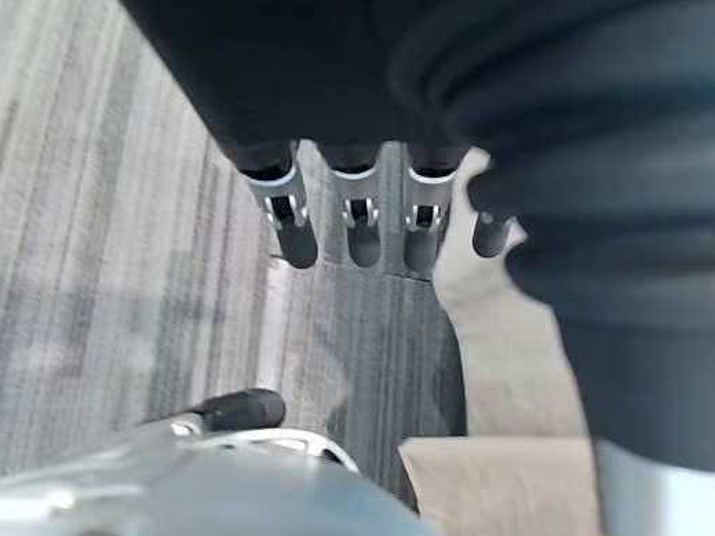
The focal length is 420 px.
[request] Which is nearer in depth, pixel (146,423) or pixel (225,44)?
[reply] pixel (225,44)
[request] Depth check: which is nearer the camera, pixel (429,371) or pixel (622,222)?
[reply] pixel (622,222)
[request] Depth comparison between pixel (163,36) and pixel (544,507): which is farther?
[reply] pixel (544,507)
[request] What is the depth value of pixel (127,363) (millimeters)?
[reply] 495
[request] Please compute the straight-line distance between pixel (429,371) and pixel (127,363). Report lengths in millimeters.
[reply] 388
